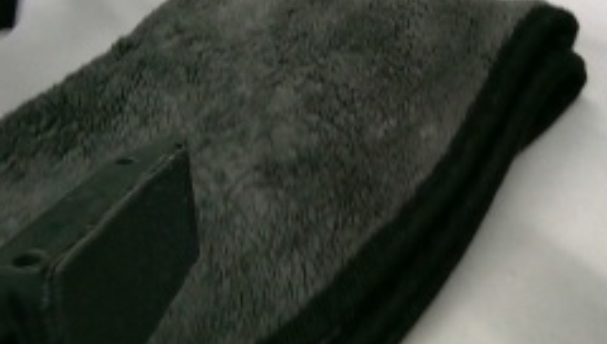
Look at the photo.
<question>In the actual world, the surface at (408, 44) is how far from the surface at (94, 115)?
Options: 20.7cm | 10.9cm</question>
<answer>10.9cm</answer>
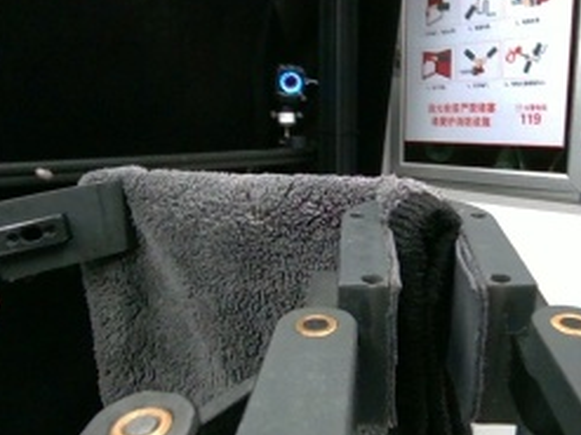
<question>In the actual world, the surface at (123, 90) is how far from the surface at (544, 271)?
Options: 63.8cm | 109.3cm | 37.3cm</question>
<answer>109.3cm</answer>
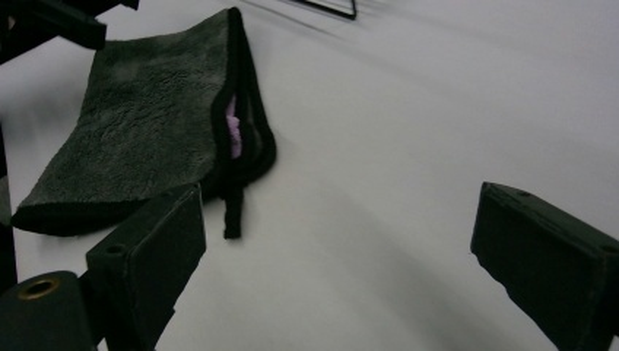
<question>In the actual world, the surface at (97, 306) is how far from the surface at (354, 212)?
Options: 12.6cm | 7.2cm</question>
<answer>12.6cm</answer>
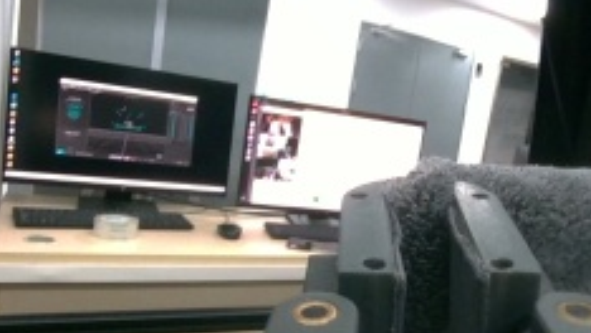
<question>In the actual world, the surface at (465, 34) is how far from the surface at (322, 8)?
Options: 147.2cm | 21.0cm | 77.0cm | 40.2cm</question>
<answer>147.2cm</answer>
